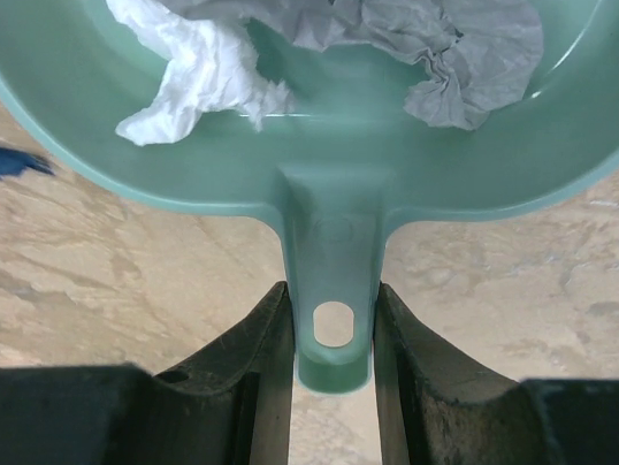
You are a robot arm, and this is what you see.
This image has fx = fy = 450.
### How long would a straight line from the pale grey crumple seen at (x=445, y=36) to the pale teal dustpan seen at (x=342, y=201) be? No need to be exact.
about 5 centimeters

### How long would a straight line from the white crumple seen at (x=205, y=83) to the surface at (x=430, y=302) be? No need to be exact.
about 13 centimeters

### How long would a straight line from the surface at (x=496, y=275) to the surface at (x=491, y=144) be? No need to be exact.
about 8 centimeters

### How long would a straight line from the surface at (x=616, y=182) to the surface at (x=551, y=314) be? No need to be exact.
about 7 centimeters

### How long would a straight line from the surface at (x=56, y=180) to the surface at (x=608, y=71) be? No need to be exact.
about 17 centimeters

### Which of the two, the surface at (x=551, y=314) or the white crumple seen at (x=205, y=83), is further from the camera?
the surface at (x=551, y=314)

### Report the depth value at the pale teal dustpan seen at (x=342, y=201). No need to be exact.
about 12 centimeters

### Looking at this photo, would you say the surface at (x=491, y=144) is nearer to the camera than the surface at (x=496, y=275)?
yes

